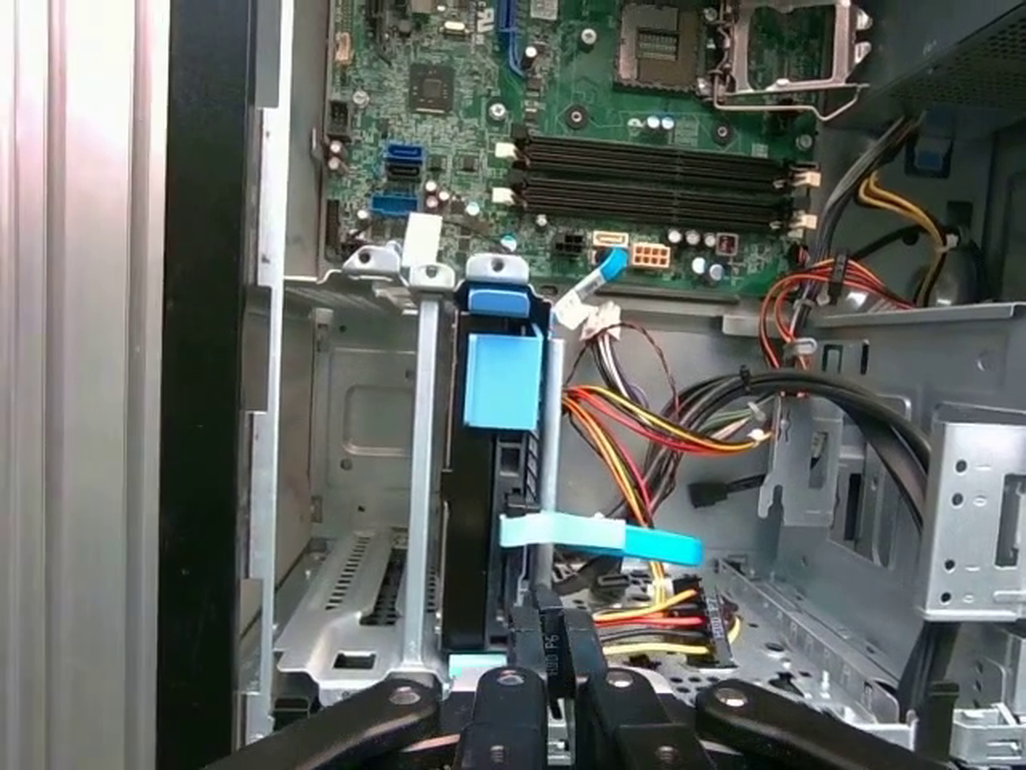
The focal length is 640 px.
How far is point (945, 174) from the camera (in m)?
0.340
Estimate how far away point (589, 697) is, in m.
0.109
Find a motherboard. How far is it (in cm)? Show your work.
Location: (547, 124)
Edges: (326, 133), (811, 151)
Apparent size = sqrt((811 - 326)^2 + (151 - 133)^2) = 485 px
Physical size ≈ 24.1 cm
Depth = focal length * physical size / apparent size = 640 * 24.1 / 485 = 31.8 cm
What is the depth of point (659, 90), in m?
0.313
